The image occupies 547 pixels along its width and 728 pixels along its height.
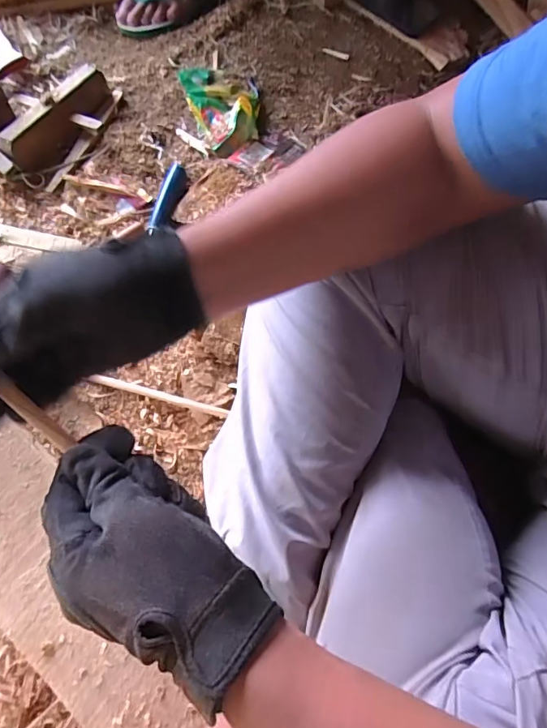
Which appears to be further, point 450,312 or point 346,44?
point 346,44

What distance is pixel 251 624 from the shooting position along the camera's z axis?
245 millimetres

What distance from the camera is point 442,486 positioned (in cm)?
42.2

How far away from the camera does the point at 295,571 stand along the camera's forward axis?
40.3 cm

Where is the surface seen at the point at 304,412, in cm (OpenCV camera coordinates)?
(2.4, 3.6, 40.8)

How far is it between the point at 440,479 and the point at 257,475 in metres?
0.156

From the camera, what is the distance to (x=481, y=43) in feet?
2.339

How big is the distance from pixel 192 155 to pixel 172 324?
1.494 feet

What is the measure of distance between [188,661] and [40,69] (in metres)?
0.855

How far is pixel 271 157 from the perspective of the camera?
65.1cm

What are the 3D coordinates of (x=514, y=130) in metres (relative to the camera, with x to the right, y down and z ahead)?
(0.144, -0.144, 0.277)

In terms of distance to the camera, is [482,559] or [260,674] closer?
[260,674]

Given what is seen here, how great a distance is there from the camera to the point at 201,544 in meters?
0.250

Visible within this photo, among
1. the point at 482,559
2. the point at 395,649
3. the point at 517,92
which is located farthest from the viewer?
the point at 482,559

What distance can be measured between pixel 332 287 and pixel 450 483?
197mm

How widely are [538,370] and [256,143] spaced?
1.574ft

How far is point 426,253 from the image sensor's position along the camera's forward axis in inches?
15.17

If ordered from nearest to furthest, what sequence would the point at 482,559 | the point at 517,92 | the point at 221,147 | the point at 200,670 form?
1. the point at 200,670
2. the point at 517,92
3. the point at 482,559
4. the point at 221,147

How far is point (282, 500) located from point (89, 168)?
527mm

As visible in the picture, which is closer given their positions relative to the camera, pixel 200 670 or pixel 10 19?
pixel 200 670

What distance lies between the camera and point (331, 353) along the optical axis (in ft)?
1.324

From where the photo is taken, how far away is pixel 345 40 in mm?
720

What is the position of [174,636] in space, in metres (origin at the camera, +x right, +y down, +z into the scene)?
(-0.047, 0.122, 0.233)
